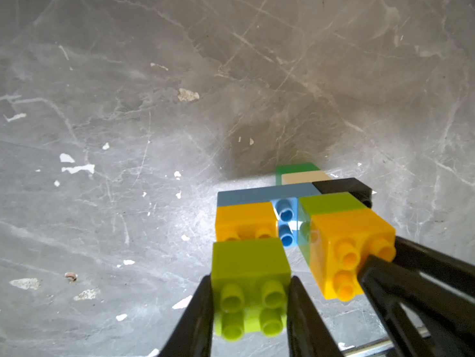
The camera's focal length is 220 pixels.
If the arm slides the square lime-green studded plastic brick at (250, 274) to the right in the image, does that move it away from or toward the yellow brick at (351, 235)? toward
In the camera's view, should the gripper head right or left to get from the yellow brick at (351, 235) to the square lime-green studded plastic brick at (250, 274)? left
